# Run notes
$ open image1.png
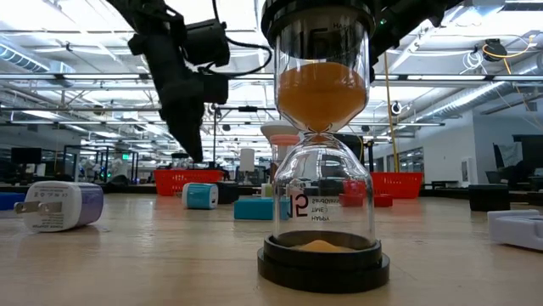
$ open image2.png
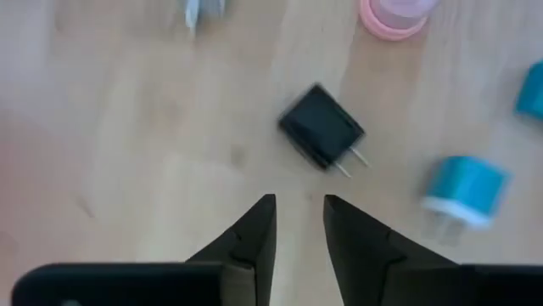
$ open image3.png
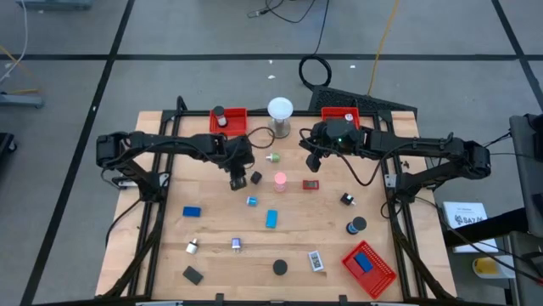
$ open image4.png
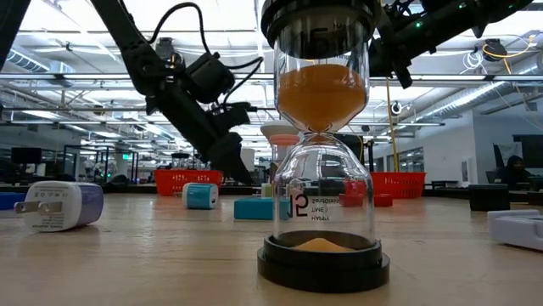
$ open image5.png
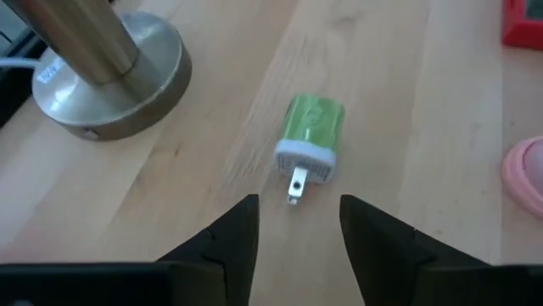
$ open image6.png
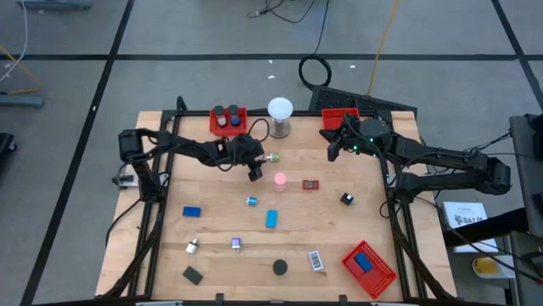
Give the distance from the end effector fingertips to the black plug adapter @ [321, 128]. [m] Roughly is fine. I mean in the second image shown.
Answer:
about 0.07 metres
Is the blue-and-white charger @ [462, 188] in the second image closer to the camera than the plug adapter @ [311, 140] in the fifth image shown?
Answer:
no
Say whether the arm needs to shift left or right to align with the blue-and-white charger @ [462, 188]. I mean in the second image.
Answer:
right
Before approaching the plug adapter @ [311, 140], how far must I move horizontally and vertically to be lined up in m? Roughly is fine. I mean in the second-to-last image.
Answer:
0.01 metres right, 0.02 metres up
